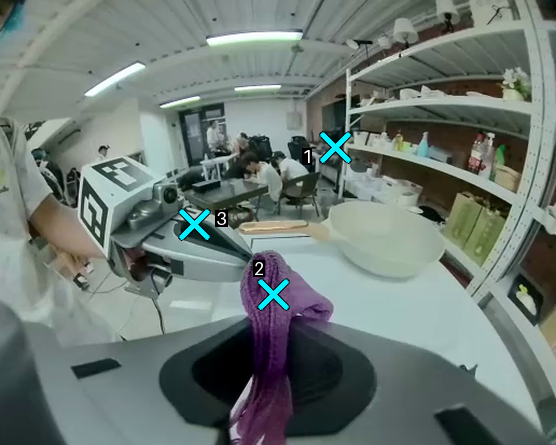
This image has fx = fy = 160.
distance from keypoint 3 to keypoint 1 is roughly 3.65m
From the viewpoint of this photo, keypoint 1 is 3.20m away.
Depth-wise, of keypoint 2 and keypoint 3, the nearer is keypoint 2.
